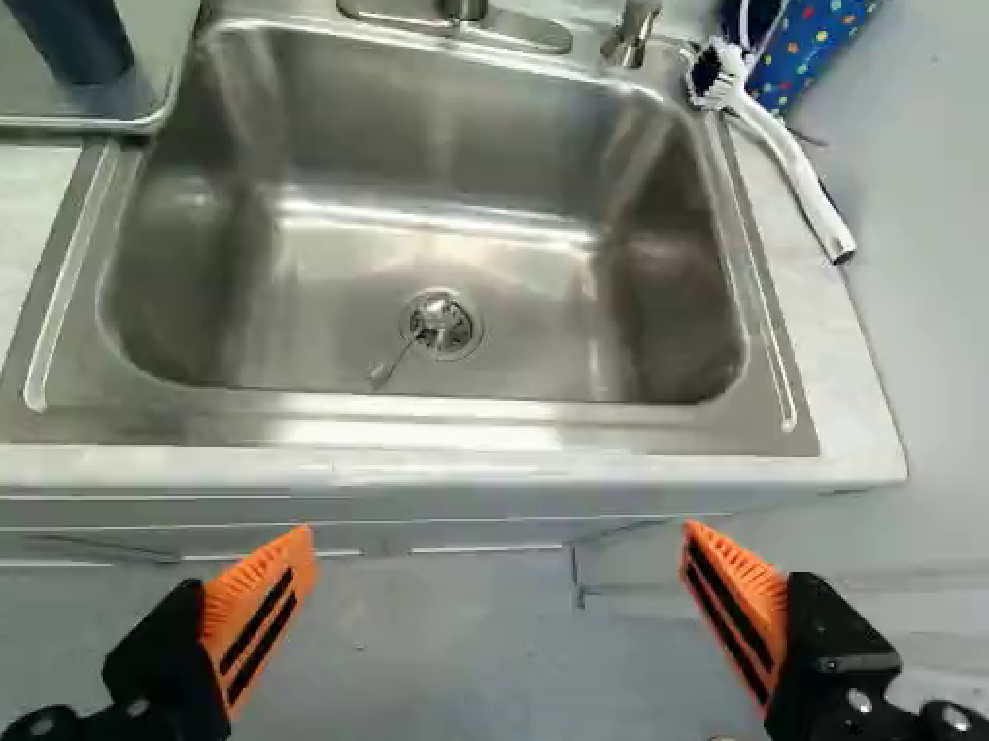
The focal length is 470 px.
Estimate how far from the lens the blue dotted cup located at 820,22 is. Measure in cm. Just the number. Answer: 45.0
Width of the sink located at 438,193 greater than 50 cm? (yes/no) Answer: yes
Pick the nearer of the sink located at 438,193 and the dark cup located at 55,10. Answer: dark cup
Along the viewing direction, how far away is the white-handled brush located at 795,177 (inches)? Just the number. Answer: 19.9
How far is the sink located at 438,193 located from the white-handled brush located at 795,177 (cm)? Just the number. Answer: 43.3
